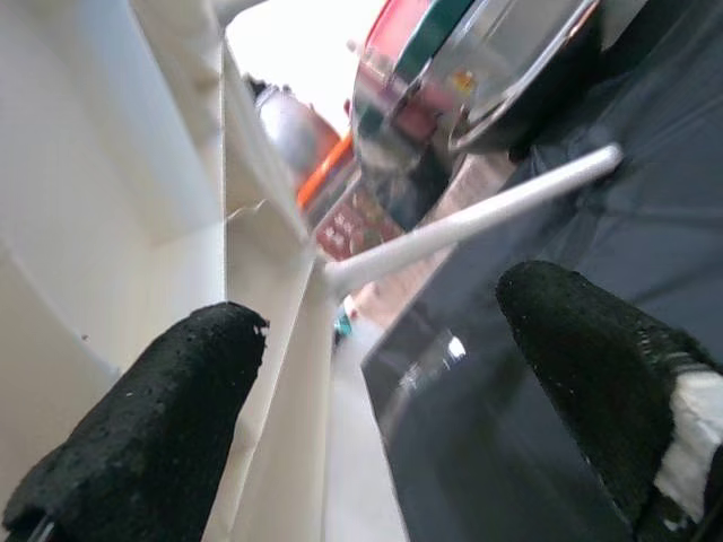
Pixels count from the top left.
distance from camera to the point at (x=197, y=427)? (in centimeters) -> 7.0 centimeters.
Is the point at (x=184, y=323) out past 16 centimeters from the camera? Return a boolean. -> False
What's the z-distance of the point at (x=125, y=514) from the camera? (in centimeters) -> 5.4 centimeters.
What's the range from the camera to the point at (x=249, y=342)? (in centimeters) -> 9.5 centimeters.
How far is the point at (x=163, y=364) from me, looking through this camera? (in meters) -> 0.070 meters.
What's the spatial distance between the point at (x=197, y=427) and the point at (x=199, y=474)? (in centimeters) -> 0.8 centimeters.
